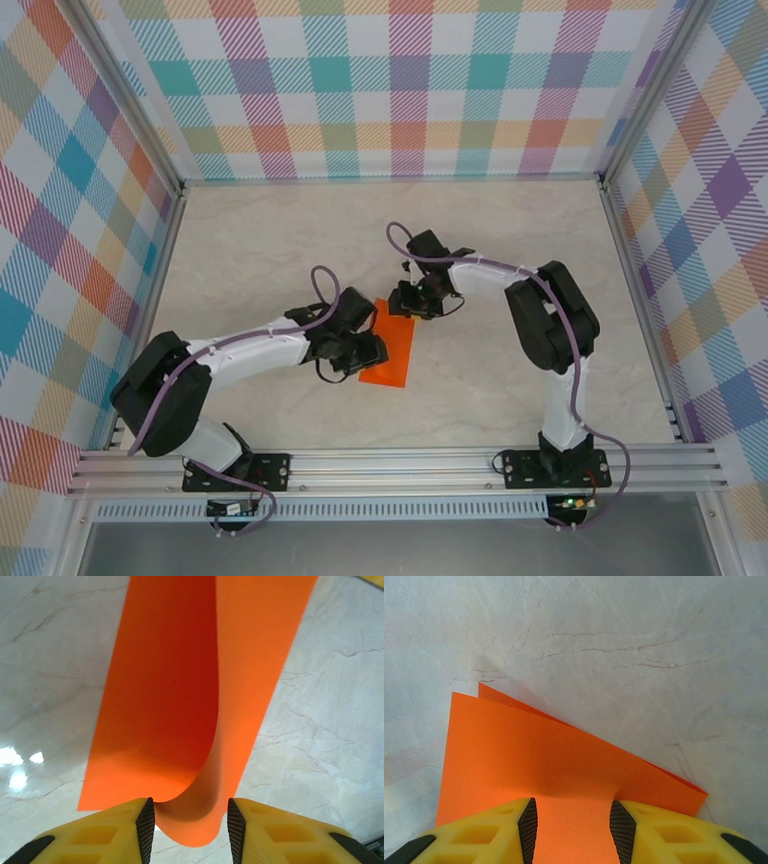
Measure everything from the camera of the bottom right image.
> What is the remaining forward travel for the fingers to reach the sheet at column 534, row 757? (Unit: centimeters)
1.6
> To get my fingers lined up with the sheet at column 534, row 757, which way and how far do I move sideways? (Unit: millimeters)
left: 18
